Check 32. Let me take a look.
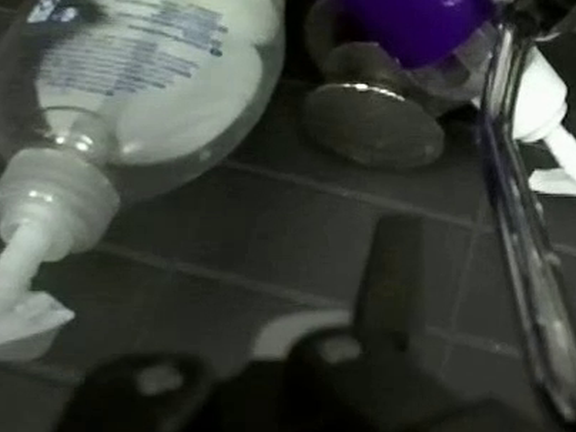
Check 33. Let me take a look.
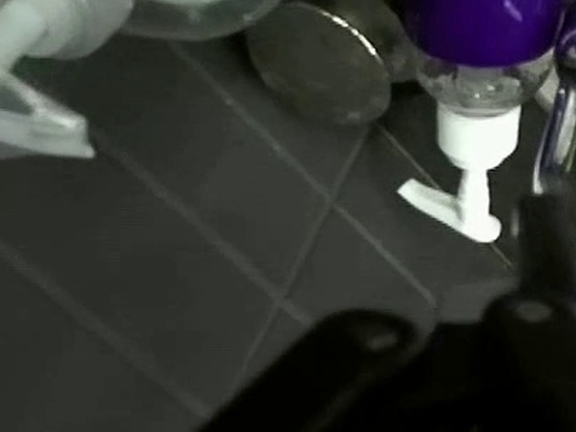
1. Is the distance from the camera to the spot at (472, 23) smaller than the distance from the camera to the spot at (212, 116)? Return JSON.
{"estimate": true}
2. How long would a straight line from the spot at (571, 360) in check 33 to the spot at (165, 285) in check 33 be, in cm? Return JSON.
{"estimate_cm": 22.1}
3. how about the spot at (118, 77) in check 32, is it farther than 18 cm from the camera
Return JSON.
{"estimate": true}
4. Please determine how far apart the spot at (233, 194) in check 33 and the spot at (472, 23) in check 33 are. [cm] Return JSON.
{"estimate_cm": 10.0}
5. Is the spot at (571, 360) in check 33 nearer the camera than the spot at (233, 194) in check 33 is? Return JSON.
{"estimate": true}
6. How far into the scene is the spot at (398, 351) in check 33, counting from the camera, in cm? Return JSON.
{"estimate_cm": 11.6}
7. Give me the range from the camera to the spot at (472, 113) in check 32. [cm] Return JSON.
{"estimate_cm": 40.4}
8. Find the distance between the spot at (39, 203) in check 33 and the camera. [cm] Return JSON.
{"estimate_cm": 30.4}
